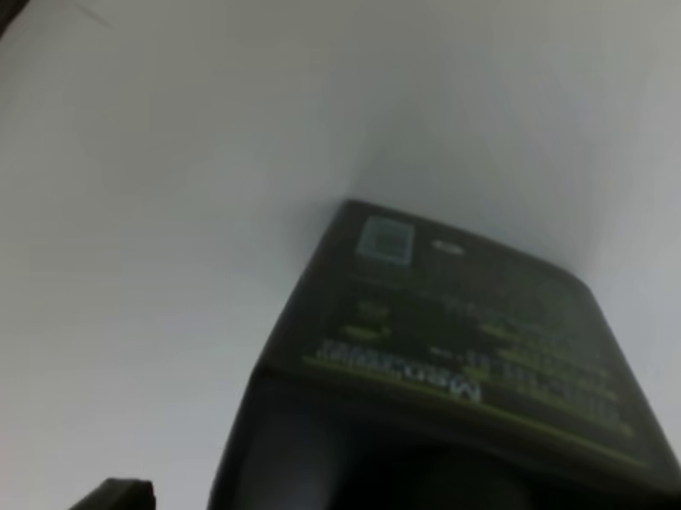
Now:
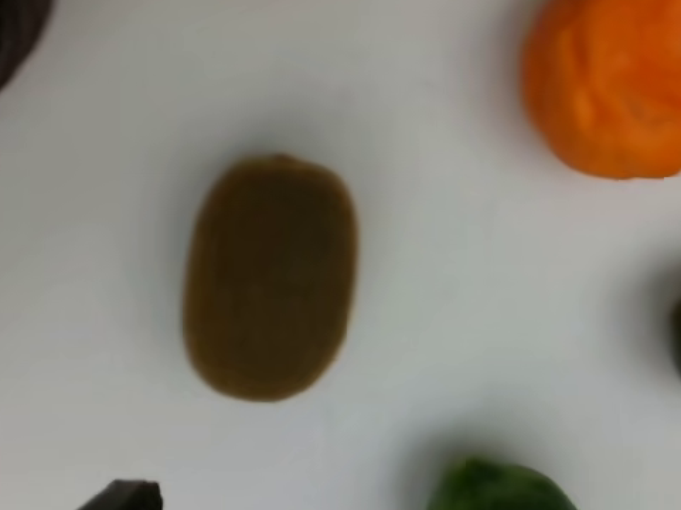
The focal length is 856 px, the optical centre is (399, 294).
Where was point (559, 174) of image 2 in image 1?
out of view
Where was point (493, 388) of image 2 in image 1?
out of view
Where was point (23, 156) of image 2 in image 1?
out of view
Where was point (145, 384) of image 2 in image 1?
out of view
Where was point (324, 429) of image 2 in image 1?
out of view
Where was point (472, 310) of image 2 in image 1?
out of view
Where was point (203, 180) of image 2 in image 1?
out of view
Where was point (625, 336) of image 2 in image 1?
out of view
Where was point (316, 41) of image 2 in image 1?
out of view
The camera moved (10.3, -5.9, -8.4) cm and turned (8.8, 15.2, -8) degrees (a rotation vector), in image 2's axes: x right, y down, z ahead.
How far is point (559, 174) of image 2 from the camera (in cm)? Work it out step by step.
Same point in image 1: out of view, so can't triangulate
Estimated depth ≈ 28.9 cm
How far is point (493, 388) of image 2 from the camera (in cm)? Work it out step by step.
Same point in image 1: out of view, so can't triangulate
Estimated depth ≈ 29.9 cm
